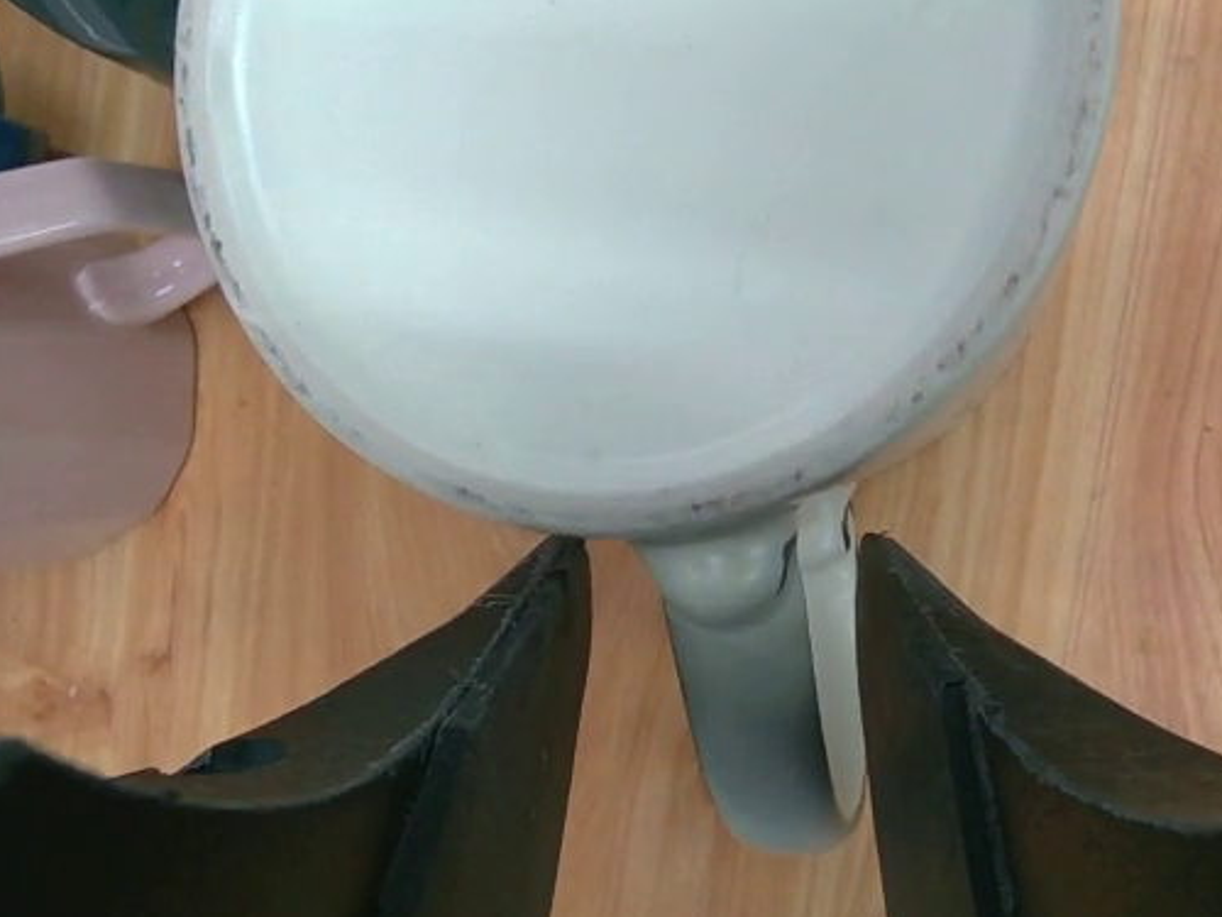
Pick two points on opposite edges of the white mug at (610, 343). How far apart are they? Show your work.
Real size ≈ 8.1 cm
Endpoints: (255, 343), (1017, 343)
Apparent size = 1017 - 255 = 762 px
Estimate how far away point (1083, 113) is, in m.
0.095
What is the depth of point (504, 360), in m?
0.106
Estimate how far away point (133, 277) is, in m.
0.223
